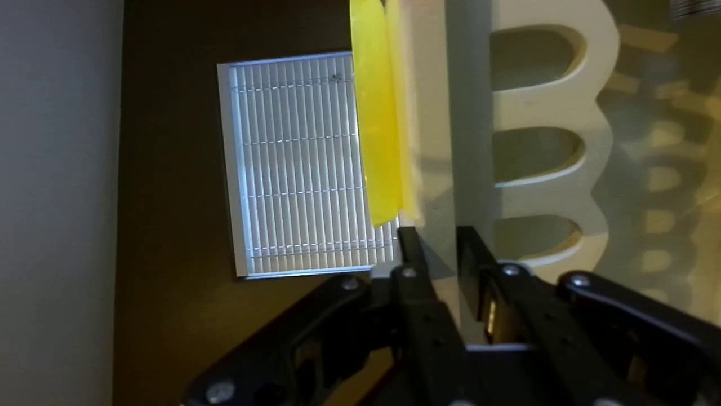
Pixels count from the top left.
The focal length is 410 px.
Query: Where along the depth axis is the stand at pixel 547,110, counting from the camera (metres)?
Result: 0.168 m
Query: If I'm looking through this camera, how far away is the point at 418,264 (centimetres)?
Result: 13.3 cm
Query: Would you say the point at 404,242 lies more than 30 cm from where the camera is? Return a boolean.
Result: false
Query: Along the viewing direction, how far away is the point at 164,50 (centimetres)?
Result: 215.3 cm
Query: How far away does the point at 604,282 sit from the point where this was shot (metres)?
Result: 0.119 m
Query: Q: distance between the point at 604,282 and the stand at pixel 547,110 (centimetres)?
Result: 7.9 cm
